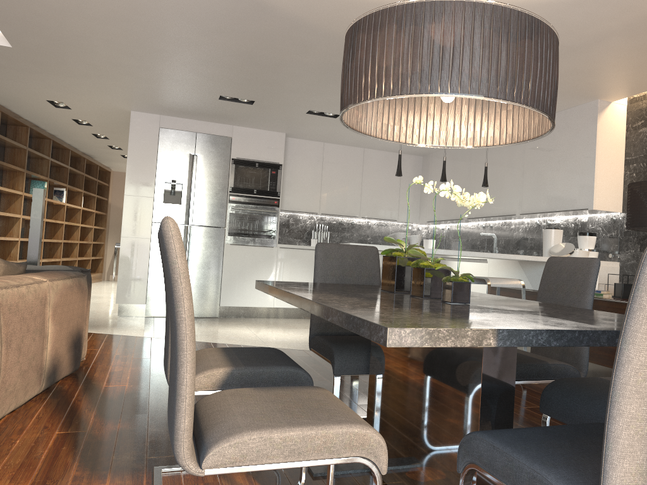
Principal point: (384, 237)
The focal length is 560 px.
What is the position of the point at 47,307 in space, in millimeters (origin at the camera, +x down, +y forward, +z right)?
(390, 3054, -1855)

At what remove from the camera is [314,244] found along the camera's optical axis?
25.9 ft

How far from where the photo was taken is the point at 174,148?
6.96 meters

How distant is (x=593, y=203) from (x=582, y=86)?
3.51 ft

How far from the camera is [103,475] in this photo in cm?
214

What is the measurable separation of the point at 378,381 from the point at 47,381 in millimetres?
2065

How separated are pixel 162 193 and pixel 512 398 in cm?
619

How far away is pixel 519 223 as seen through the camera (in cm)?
671

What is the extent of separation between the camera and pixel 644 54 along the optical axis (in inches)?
160

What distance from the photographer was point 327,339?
2.69 m

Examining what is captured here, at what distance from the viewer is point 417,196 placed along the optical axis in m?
8.52

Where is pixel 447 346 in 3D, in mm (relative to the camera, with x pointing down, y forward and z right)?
(232, 1178, 133)

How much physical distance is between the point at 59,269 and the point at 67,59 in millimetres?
2240

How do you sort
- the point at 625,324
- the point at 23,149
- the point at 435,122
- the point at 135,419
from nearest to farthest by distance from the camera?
the point at 625,324, the point at 435,122, the point at 135,419, the point at 23,149

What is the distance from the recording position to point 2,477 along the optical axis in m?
2.06

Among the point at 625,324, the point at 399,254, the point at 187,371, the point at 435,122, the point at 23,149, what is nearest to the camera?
the point at 625,324

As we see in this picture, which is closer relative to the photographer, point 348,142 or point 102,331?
point 102,331

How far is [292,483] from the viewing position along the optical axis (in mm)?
2171

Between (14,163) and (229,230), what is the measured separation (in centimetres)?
332

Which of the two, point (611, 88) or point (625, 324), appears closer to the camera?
point (625, 324)

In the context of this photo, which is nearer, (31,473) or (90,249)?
(31,473)

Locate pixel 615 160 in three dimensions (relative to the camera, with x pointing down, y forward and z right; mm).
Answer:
(-725, 5242, 2180)

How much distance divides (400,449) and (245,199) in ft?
18.6
